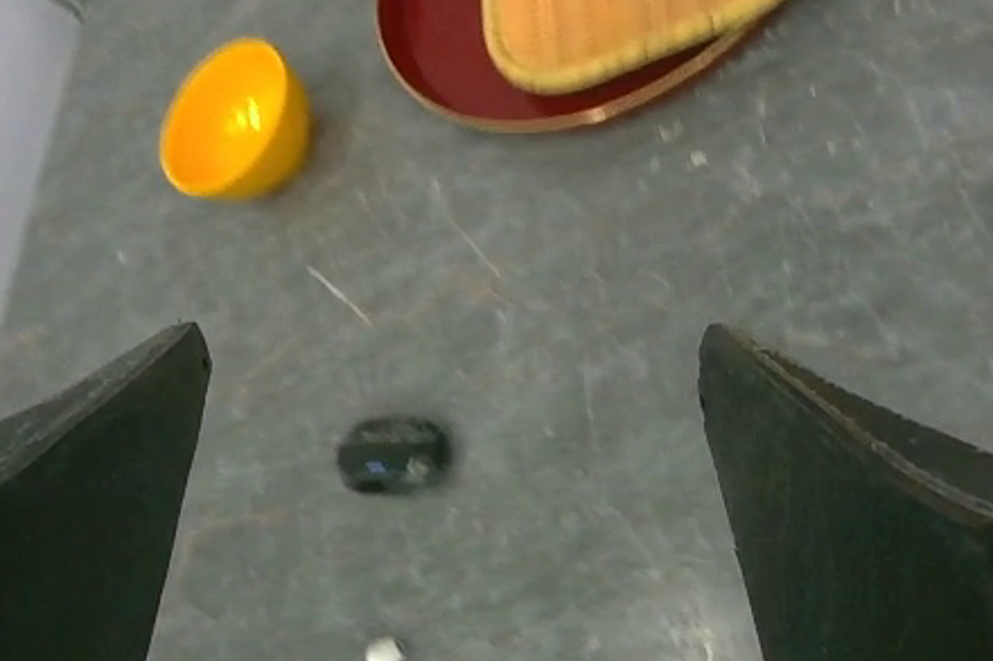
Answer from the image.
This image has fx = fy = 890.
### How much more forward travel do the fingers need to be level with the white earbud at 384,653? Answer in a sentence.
In the pointing direction, the distance still to close between the jaws and the white earbud at 384,653 is 3.7 cm.

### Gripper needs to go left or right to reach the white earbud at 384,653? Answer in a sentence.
Relative to the gripper, the white earbud at 384,653 is on the left.

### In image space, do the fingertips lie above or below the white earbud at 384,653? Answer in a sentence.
The fingertips appear above the white earbud at 384,653 in the photo.

